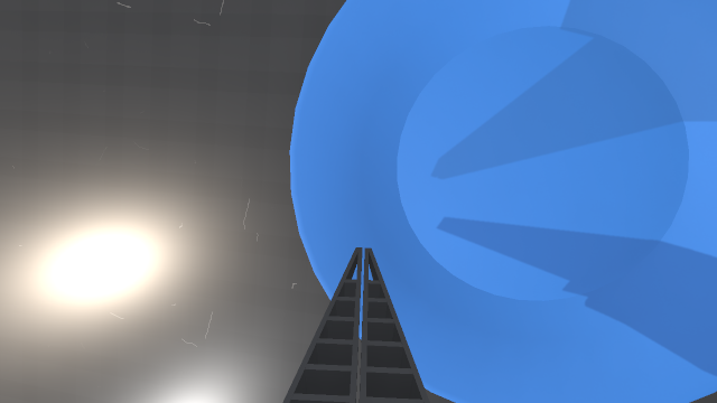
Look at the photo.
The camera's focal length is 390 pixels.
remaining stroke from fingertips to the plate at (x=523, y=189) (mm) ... 29
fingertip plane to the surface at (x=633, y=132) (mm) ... 36
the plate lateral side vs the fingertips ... right
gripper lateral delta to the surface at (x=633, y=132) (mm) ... right: 113
